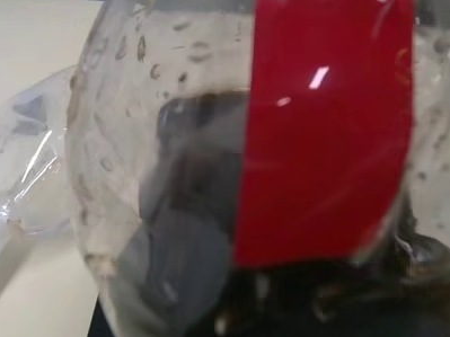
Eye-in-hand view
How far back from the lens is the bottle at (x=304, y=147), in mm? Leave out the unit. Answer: 93
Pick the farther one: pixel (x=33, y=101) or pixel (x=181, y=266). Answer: pixel (x=33, y=101)
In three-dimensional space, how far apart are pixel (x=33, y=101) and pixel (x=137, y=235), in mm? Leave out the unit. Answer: 153
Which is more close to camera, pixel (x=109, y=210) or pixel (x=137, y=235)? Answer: pixel (x=137, y=235)
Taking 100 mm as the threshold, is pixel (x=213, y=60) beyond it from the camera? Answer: yes
